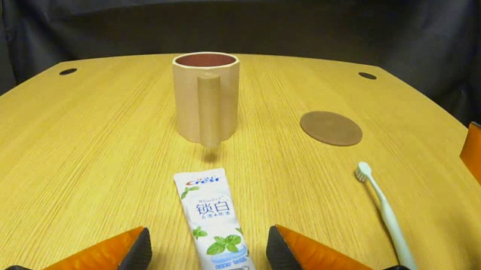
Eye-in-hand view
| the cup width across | 6.8cm |
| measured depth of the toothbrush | 21.8cm |
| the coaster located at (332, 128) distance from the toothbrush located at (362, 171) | 10.8cm |
